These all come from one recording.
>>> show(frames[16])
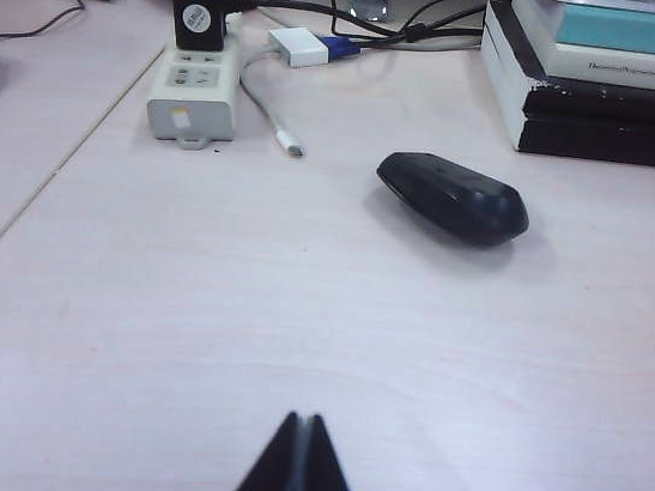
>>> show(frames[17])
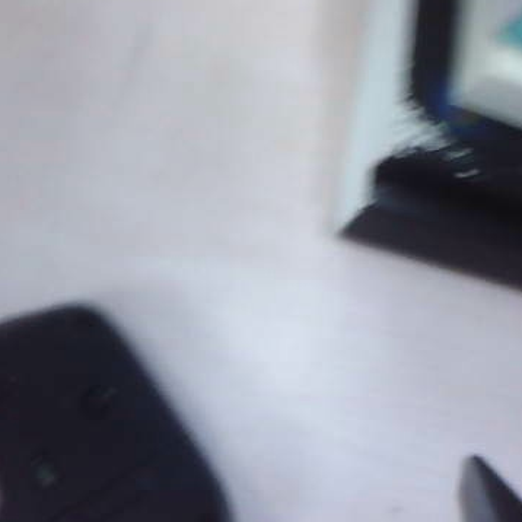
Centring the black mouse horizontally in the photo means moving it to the right.
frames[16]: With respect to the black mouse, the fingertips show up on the left side of the frame.
